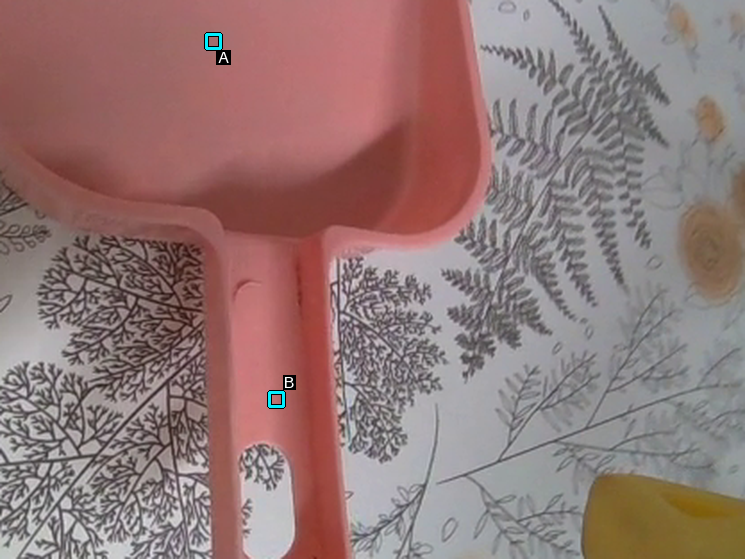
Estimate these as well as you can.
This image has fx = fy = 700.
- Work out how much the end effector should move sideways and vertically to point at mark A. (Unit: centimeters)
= 1.8 left / 4.2 up
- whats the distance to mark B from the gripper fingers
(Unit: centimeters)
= 5.6
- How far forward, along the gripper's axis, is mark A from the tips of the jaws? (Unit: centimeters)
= 12.7
